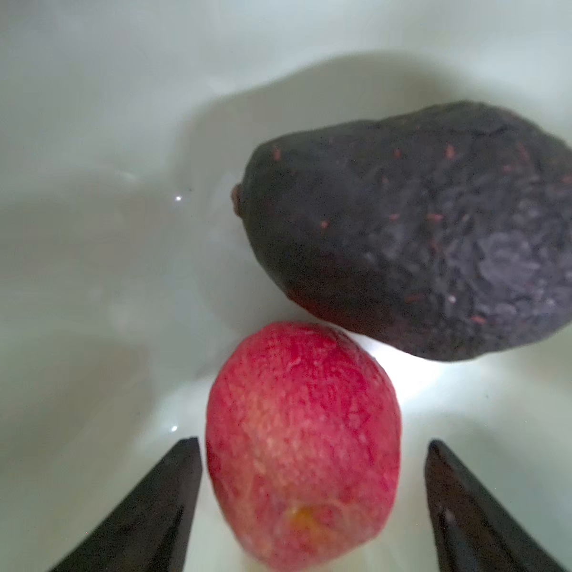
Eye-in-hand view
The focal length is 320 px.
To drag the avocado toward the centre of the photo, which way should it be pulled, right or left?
left
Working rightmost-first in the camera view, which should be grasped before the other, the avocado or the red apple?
the avocado
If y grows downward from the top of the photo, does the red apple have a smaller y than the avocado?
no
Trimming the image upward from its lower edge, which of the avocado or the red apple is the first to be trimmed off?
the red apple
